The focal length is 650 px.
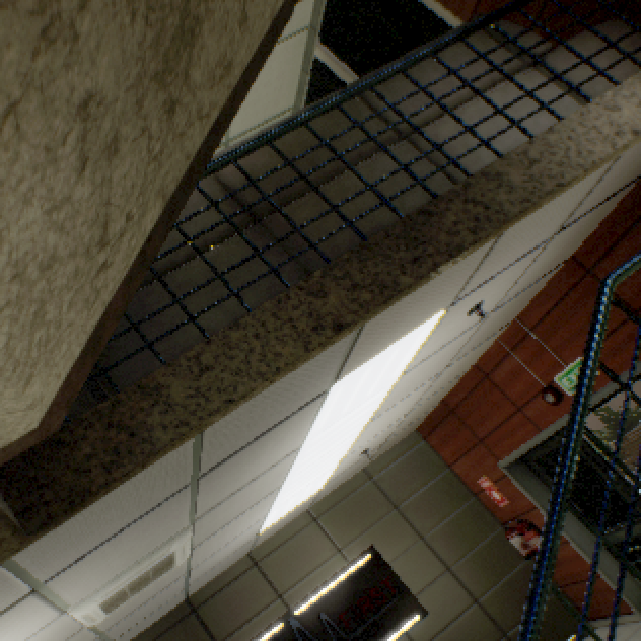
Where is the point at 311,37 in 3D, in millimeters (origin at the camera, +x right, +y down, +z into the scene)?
(-177, -2891, 7307)

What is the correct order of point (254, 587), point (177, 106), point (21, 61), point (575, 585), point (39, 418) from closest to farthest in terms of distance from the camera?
point (21, 61) → point (39, 418) → point (177, 106) → point (254, 587) → point (575, 585)

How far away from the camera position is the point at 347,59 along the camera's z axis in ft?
24.1

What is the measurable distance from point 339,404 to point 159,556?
5.37 feet

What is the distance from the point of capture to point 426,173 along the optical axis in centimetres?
393

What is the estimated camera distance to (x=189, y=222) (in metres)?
3.48

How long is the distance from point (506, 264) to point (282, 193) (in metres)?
1.69

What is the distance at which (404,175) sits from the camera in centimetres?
389

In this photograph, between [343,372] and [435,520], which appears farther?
[435,520]

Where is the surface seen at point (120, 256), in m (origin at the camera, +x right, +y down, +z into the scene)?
(-0.80, -0.25, 2.52)

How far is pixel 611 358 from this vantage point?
21.0 feet

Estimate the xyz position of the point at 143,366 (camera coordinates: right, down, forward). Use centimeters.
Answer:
(-84, 22, 296)

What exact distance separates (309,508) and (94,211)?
7106 millimetres

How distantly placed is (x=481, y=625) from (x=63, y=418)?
291 inches

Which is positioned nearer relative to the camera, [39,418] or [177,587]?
[39,418]

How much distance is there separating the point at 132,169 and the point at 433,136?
221cm

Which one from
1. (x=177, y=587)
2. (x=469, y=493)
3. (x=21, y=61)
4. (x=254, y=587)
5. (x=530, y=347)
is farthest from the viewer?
(x=469, y=493)

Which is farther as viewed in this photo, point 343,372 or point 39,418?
point 343,372

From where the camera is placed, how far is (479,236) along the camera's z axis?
3.27 m

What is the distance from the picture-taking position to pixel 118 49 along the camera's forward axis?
1.92 m

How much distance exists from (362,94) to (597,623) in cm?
744

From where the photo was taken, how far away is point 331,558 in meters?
8.29

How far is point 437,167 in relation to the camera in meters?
3.99
